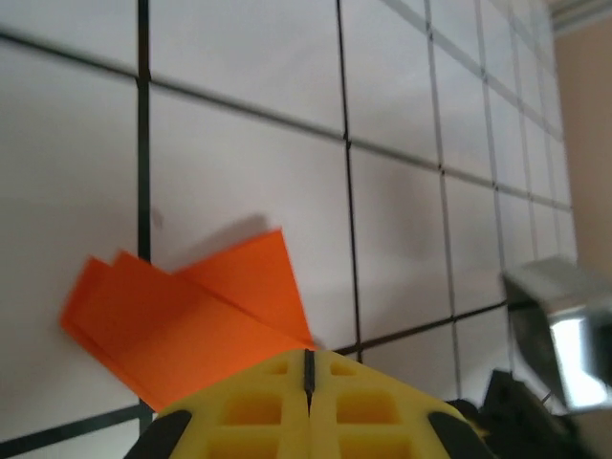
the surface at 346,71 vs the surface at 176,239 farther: the surface at 346,71
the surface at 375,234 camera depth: 0.195 m
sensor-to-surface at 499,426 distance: 0.151 m
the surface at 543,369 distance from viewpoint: 0.137 m
